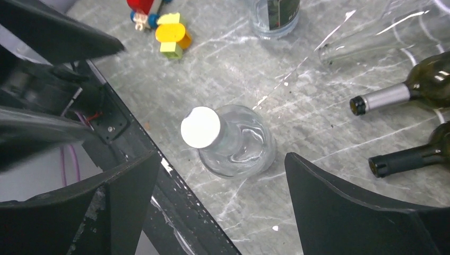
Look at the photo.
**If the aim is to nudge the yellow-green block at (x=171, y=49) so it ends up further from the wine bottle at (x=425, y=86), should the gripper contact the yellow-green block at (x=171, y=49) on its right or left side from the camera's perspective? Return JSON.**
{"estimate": "right"}

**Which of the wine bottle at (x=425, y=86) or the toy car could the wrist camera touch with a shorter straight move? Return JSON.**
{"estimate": "the wine bottle"}

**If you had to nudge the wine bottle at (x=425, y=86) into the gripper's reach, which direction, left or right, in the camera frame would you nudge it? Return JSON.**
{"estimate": "left"}

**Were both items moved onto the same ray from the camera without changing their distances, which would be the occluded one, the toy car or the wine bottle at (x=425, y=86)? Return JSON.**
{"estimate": "the toy car"}

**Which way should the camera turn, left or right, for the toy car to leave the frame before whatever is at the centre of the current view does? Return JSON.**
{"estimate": "right"}

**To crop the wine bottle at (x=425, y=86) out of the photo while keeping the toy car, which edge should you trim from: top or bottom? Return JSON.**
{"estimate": "bottom"}

